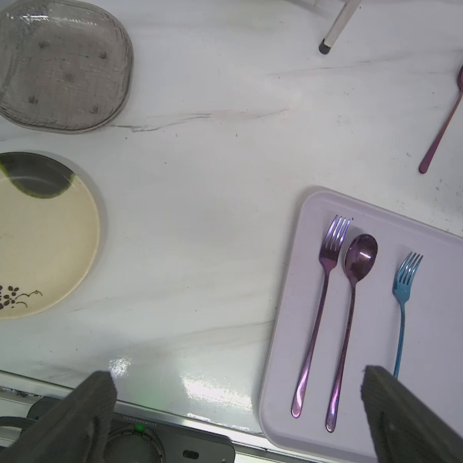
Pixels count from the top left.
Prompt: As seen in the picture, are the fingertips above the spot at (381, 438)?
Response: yes

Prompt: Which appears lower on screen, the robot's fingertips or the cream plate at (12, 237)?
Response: the robot's fingertips

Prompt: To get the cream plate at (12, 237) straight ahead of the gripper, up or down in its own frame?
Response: down

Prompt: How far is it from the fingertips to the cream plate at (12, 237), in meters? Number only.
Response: 0.268

